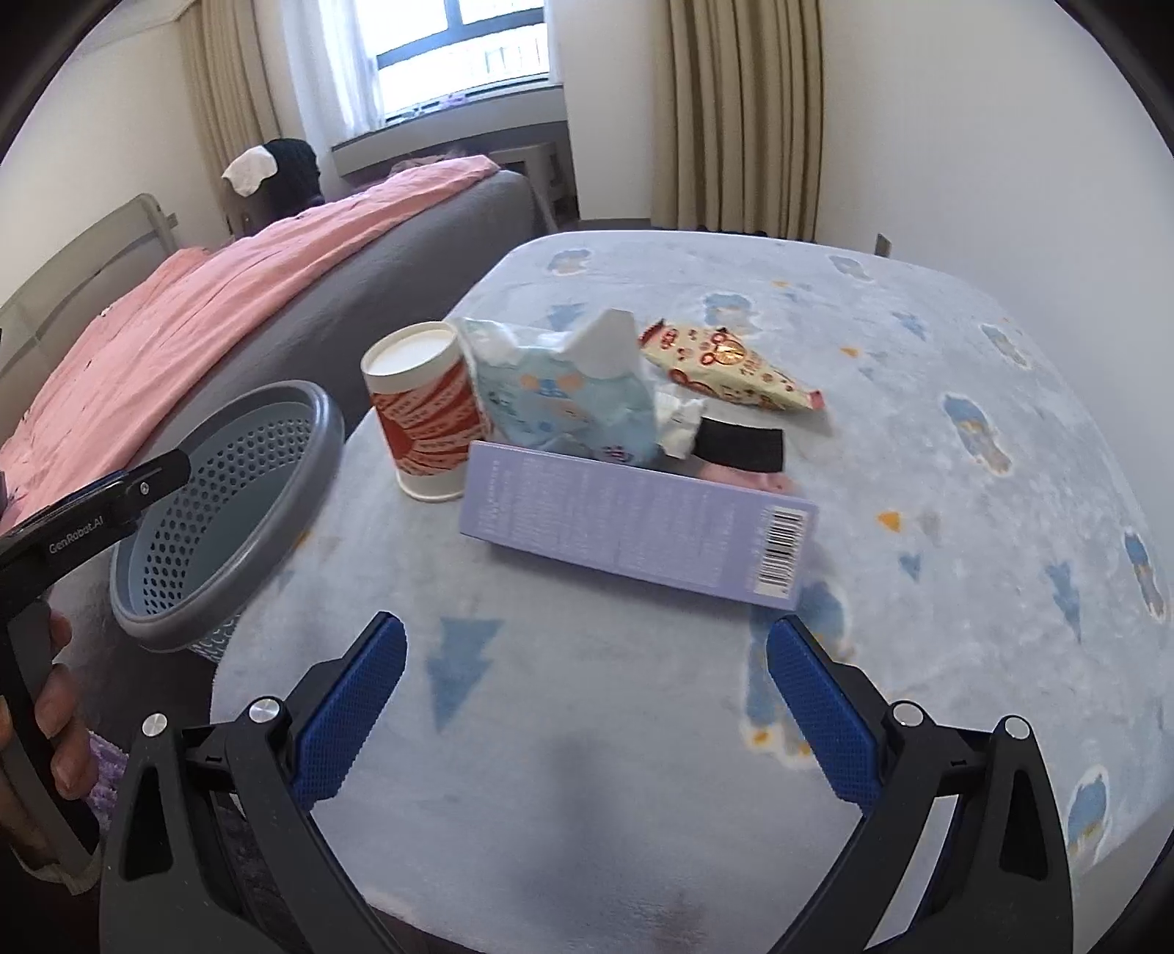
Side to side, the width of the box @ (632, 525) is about four centimetres.
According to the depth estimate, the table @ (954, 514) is twenty centimetres from the camera.
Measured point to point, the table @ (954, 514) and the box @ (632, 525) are twenty centimetres apart.
